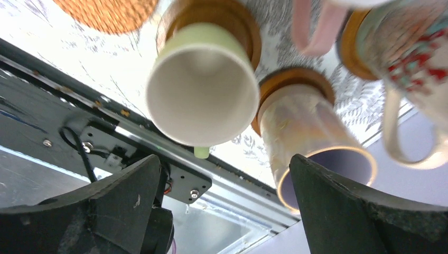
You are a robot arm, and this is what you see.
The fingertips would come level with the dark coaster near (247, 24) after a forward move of 14.3 cm.
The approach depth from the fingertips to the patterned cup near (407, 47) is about 7.6 cm.
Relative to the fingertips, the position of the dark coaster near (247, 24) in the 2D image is higher.
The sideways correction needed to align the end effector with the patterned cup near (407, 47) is 13.8 cm right.
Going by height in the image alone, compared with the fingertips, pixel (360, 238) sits lower.
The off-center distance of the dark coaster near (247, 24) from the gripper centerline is 2.2 cm right.
